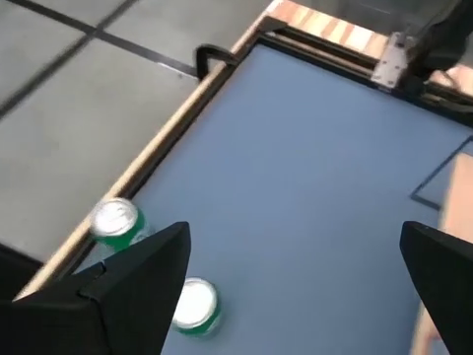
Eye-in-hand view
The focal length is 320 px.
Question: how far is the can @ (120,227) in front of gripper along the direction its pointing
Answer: ~26.5 centimetres.

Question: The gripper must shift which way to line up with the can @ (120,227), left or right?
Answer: Left.

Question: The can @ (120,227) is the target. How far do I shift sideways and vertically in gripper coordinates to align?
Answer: 20.0 centimetres left, 14.1 centimetres down.

